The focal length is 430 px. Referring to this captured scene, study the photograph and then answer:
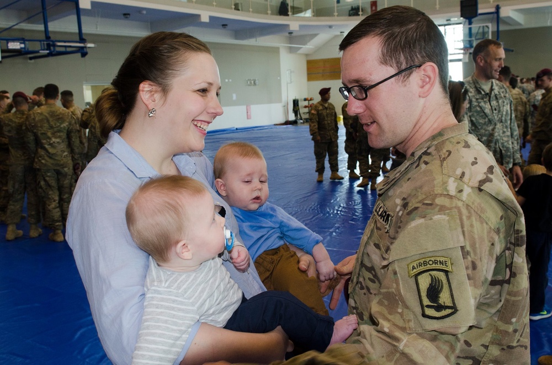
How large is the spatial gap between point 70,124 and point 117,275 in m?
5.56

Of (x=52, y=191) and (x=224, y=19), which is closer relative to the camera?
(x=52, y=191)

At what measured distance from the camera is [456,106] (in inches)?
145

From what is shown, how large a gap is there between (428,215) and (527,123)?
8.14 meters

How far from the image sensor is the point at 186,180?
1.38 metres

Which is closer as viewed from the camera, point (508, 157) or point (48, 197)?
point (508, 157)

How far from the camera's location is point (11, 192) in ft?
20.2

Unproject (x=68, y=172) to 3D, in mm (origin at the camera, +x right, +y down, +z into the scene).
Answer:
(-2929, -144, 6074)

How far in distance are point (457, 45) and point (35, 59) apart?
51.6ft

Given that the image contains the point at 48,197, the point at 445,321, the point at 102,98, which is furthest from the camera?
the point at 48,197

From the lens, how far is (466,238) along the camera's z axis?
106 cm

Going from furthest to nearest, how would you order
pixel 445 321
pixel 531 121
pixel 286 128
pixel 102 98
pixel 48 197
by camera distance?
pixel 286 128
pixel 531 121
pixel 48 197
pixel 102 98
pixel 445 321

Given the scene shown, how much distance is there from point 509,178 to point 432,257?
5158 millimetres

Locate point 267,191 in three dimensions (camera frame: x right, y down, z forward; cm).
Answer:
(-5, 5, 229)

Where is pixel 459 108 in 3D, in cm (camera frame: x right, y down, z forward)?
(158, -64, 370)

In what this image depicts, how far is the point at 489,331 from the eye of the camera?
121 cm

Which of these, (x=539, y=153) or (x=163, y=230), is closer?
(x=163, y=230)

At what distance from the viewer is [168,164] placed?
1.69 m

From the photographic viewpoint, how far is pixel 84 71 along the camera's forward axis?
49.8ft

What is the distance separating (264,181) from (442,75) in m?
1.12

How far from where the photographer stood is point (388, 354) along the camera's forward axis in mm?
1097

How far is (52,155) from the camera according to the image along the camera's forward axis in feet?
19.2

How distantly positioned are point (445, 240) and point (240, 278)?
81 centimetres
